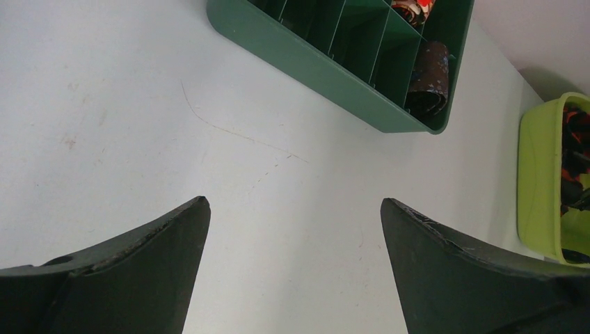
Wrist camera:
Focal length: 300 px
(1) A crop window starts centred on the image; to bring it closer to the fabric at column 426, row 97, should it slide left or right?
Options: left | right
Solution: right
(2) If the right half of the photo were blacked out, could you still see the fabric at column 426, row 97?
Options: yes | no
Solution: no
